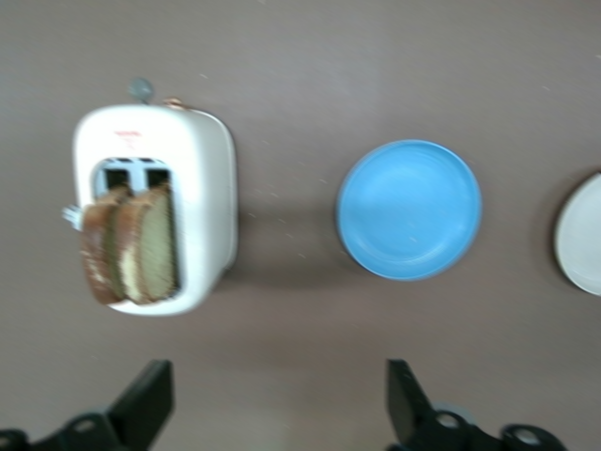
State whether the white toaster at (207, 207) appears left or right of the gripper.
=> Looks like left.
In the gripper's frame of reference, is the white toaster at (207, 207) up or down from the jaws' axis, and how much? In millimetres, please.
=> Estimate: 66 mm up.
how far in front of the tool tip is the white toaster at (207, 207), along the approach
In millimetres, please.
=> It's 222 mm.
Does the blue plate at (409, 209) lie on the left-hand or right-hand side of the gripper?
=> Right.
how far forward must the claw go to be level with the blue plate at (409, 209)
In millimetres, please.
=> The blue plate at (409, 209): 369 mm.
